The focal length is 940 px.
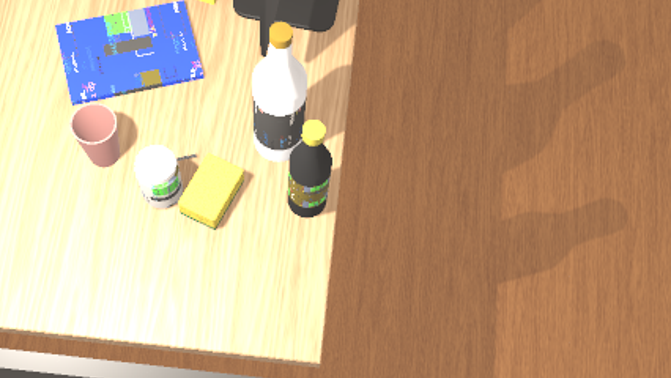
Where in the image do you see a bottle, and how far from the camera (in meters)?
(309,172), 1.281 meters

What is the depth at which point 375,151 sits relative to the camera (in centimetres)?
227.7

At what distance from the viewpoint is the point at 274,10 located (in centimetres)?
138.3

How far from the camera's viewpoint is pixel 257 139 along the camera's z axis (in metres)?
1.420

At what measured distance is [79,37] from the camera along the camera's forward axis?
1.505 meters

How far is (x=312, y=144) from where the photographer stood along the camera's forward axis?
1.224 metres

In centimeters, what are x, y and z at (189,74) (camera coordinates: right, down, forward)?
(-23.0, -17.9, 149.2)

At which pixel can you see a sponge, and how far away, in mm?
[211,191], 1384 mm

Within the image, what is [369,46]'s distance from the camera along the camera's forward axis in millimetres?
2396

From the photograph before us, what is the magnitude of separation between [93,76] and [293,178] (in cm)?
39.5

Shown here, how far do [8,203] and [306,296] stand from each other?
1.527 feet

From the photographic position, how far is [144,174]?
1320 millimetres

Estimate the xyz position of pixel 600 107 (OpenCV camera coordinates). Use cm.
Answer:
(66.7, -20.3, 236.9)

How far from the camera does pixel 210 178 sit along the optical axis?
1.392 meters

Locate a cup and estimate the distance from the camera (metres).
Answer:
(96,128), 1.412 metres
